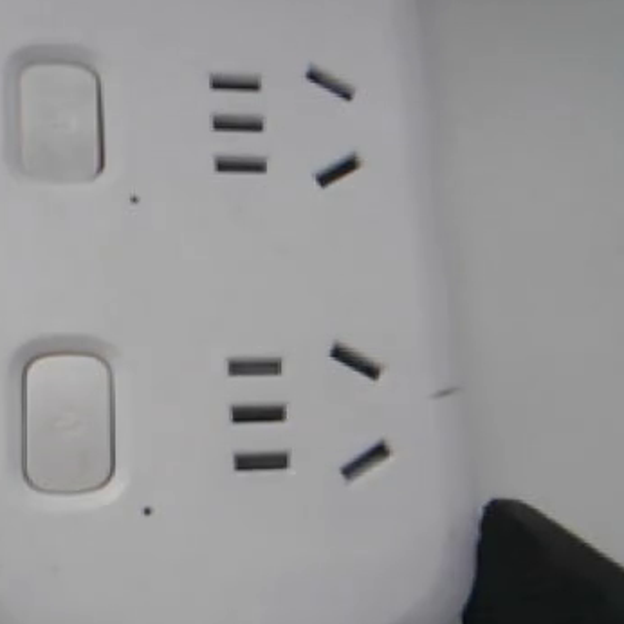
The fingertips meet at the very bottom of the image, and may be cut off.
### Quick one: fingertip distance to the power strip at (x=210, y=568)? In millimeters, please. Reply in plain English.
The power strip at (x=210, y=568) is located 11 millimeters from the end effector's fingertips.

